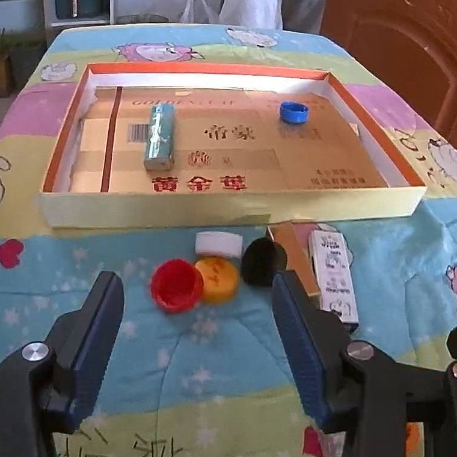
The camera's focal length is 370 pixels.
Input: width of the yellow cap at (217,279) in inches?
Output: 0.9
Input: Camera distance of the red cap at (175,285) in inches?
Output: 8.4
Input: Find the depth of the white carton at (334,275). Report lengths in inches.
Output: 8.8
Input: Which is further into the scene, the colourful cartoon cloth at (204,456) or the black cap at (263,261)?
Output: black cap
